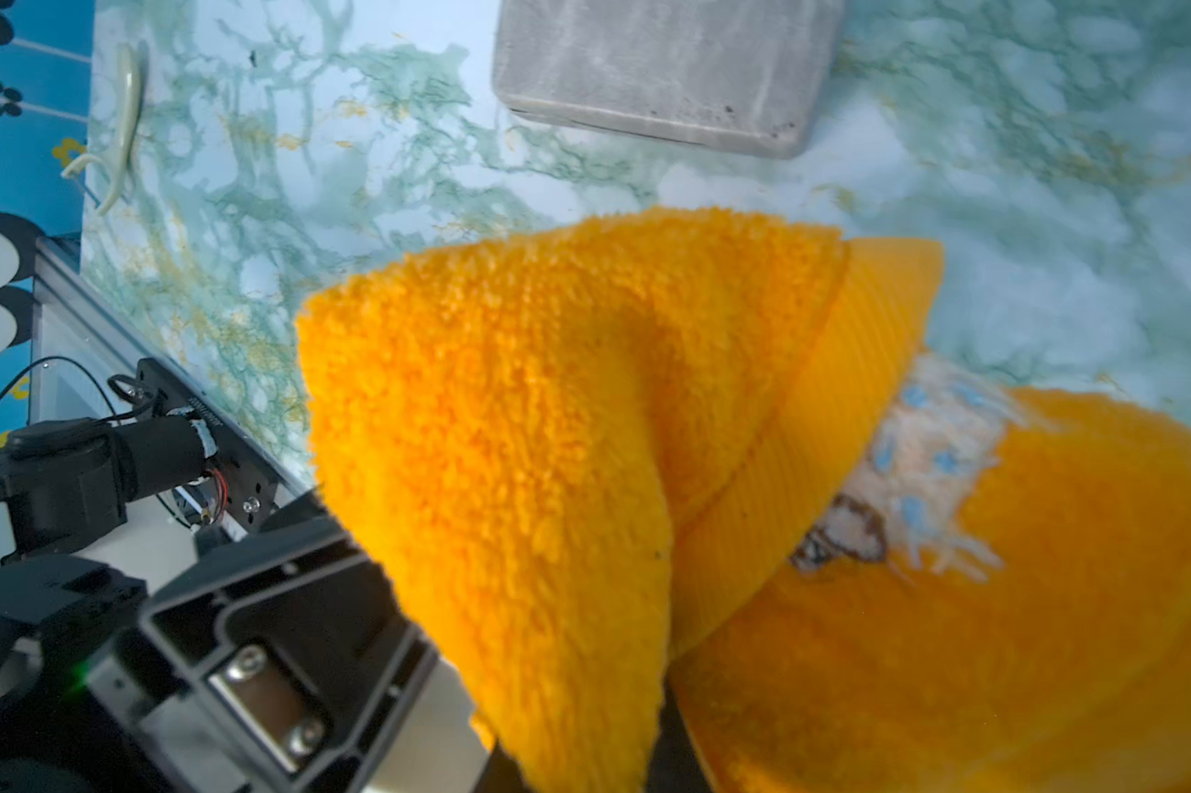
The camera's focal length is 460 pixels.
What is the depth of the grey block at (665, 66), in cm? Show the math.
Actual size ≈ 15.8 cm
Edge pixels: (493, 66), (830, 66)
Apparent size = 830 - 493 = 337 px
Distance from the camera = focal length * actual size / apparent size = 460 * 15.8 / 337 = 21.6 cm
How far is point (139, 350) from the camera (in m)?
0.47
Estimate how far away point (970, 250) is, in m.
0.21
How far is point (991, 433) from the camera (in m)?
0.07
